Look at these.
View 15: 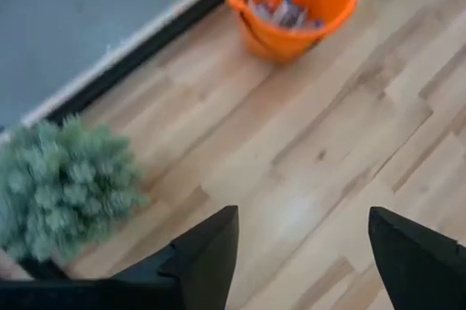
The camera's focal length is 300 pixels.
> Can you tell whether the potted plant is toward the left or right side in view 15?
Left
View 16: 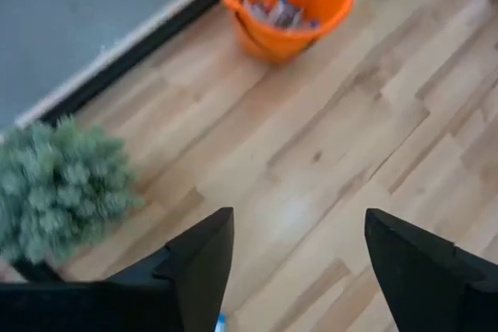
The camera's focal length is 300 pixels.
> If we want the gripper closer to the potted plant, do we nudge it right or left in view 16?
Left
